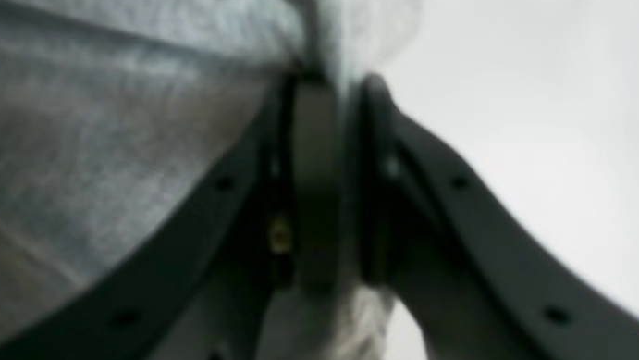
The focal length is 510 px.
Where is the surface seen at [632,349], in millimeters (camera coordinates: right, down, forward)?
(33, 18, 54)

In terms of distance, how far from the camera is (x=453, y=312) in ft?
0.246

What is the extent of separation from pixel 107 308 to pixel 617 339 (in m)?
0.058

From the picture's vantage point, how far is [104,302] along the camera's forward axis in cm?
6.3

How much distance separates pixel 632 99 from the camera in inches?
7.70

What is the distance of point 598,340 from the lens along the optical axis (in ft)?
0.181

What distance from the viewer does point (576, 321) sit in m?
0.057

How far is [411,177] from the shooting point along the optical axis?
0.088 m

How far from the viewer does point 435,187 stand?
0.081m

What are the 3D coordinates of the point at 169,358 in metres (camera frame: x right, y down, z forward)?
(-0.017, 0.020, 0.061)

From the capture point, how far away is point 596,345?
5.4 centimetres

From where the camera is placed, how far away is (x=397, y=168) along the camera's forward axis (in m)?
0.090

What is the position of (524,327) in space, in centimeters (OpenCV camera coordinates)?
(2.3, 1.6, 5.7)
